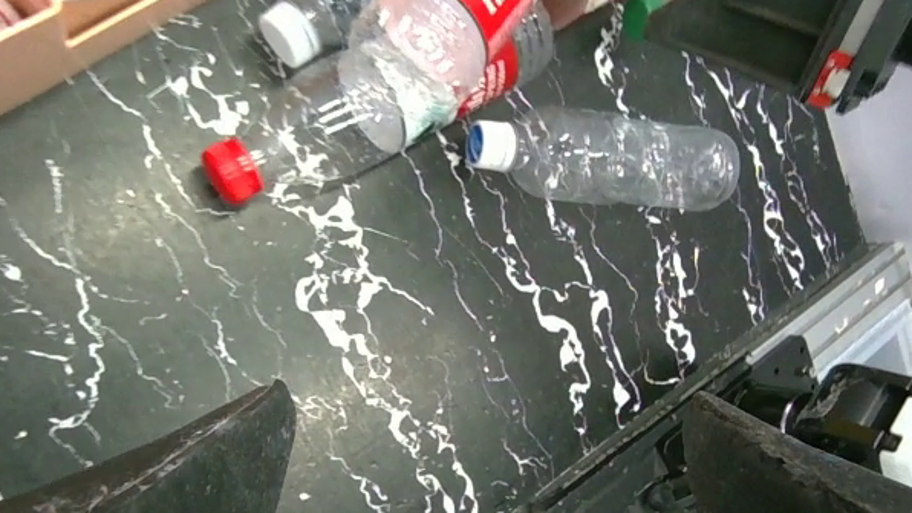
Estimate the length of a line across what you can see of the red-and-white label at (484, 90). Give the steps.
Physical size: about 5.2 cm
Endpoints: (457, 118), (518, 57)
Size in the image = sqrt((518 - 457)^2 + (118 - 57)^2) = 86 px
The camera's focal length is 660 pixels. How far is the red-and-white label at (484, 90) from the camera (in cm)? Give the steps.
Depth = focal length * physical size / size in the image = 660 * 5.2 / 86 = 39.9 cm
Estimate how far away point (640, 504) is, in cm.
53.9
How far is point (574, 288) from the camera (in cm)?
50.1
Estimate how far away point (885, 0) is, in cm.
22.4
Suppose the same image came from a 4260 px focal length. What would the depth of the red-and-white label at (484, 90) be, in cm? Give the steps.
Depth = focal length * physical size / size in the image = 4260 * 5.2 / 86 = 257.6 cm
